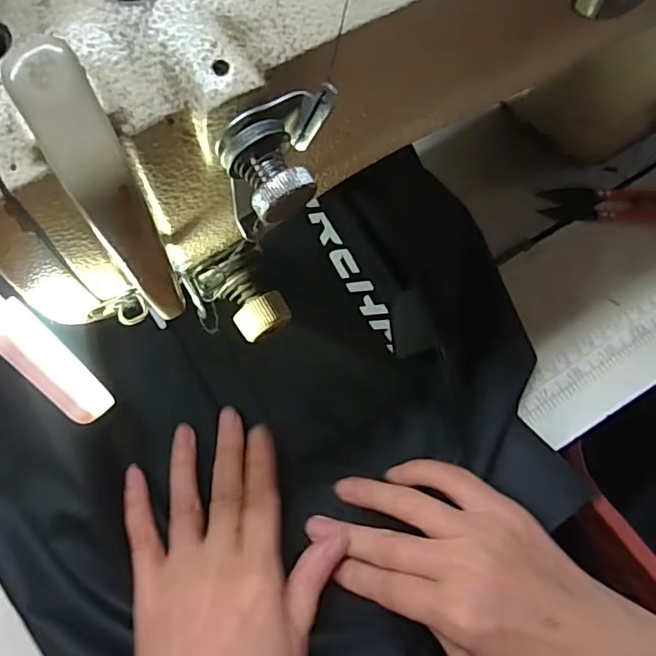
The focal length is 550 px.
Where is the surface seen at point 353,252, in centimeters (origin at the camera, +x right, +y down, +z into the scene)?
(1.3, -4.9, 35.5)

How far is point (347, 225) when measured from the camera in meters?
0.352

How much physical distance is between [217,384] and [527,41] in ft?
0.772

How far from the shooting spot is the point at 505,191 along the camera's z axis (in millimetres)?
398

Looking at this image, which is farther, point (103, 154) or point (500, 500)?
point (500, 500)

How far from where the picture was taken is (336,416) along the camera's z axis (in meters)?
0.340

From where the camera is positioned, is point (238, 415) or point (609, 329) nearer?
point (238, 415)

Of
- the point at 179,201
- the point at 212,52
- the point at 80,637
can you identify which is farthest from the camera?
the point at 80,637

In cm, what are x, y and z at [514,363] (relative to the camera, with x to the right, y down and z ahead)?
(10.5, 1.9, 34.5)

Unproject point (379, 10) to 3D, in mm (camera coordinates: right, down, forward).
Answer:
(11, -74, 127)

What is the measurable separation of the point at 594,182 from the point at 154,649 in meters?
0.385

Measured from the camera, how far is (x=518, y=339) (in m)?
0.350

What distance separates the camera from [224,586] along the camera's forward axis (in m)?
0.259

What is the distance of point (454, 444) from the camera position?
32.2cm

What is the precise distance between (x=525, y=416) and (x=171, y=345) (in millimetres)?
217

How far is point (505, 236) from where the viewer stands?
0.387 meters

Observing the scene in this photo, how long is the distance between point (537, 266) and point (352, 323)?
0.417ft

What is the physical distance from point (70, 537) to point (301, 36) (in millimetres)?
259

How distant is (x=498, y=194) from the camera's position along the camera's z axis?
15.61 inches

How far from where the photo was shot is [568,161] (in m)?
0.403

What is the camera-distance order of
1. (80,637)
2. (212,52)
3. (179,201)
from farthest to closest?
1. (80,637)
2. (179,201)
3. (212,52)

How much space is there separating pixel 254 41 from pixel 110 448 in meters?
0.240
